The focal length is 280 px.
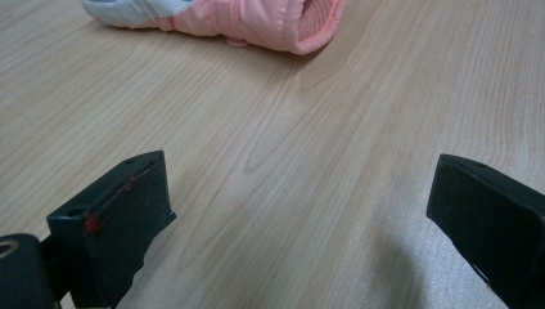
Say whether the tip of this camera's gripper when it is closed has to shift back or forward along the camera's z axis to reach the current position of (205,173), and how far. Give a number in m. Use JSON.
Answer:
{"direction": "forward", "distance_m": 0.021}

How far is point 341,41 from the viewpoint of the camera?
18.2cm

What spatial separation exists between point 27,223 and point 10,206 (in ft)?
0.053

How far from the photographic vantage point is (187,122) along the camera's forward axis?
0.507 feet

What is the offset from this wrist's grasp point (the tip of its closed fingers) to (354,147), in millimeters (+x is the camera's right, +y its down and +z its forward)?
(30, -11, 21)

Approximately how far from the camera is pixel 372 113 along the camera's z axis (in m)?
0.145

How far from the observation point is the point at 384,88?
155 millimetres

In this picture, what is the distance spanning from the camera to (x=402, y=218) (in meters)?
0.113

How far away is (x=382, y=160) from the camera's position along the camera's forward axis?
12.9 cm

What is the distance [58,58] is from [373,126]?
22.6cm

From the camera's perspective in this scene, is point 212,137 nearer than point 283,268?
No

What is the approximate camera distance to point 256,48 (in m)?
0.187

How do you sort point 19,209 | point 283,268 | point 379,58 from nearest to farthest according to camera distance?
point 283,268
point 19,209
point 379,58

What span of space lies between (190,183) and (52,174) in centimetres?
7.7

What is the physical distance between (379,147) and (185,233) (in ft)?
0.318

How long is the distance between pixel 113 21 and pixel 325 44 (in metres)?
0.160

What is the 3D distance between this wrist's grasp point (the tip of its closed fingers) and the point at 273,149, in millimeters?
28

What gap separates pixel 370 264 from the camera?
0.105 metres

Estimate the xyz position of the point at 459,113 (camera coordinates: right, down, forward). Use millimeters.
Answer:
(94, -21, 140)

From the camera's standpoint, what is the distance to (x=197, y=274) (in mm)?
108

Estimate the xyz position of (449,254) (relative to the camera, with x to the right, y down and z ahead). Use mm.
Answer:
(66, 37, 104)

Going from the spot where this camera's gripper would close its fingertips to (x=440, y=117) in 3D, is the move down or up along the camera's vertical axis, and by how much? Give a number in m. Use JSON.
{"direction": "up", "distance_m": 0.026}

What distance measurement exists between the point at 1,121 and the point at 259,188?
17.0 cm

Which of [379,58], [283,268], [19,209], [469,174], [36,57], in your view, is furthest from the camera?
[36,57]

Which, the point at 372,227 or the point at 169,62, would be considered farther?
the point at 169,62

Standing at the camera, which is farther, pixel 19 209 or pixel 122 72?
pixel 122 72

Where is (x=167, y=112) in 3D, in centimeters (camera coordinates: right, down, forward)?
(-6.1, -2.4, 16.1)
